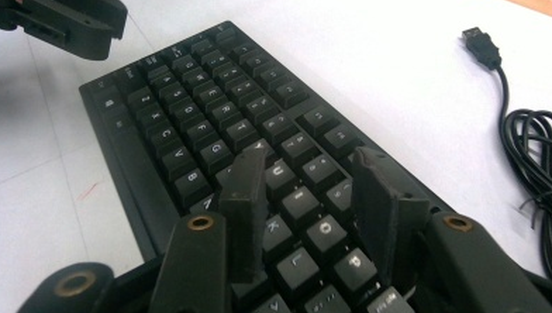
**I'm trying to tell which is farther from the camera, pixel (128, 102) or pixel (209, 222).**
Pixel (128, 102)

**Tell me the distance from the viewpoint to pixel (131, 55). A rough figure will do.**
10 in

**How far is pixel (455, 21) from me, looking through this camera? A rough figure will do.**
10 in

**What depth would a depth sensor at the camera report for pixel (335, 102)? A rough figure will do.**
8 in

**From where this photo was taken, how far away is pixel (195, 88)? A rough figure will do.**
8 in

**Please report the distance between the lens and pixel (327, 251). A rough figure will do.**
5 in

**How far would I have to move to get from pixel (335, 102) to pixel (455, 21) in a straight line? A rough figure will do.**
6 in

